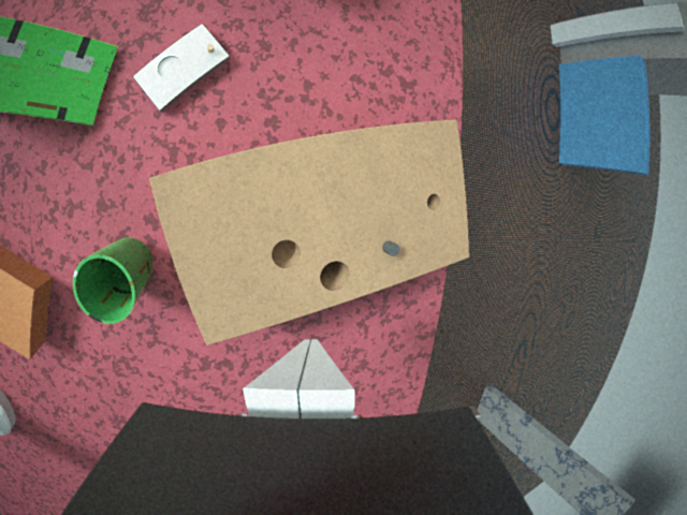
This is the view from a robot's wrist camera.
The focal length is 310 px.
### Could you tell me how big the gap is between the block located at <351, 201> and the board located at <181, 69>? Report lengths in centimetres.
5.4

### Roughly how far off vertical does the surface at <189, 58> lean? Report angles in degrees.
90

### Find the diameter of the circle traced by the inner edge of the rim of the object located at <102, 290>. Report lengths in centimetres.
4.4

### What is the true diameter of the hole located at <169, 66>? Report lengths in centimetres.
2.0

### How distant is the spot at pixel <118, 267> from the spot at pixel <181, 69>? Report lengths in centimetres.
17.1

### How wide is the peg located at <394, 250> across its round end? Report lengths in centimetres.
0.9

